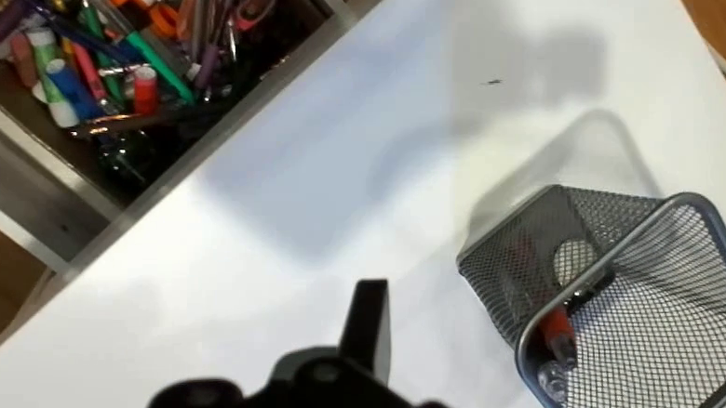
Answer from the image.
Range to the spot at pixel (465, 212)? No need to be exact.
0.35 m.

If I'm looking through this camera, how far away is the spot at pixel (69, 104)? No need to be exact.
0.61 m.

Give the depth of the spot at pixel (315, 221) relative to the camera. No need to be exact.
0.33 m.

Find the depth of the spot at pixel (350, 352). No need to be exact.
0.13 m.

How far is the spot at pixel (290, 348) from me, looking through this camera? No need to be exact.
0.35 m.

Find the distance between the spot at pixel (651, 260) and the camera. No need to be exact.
0.31 m.

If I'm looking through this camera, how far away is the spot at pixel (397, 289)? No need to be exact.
0.35 m.

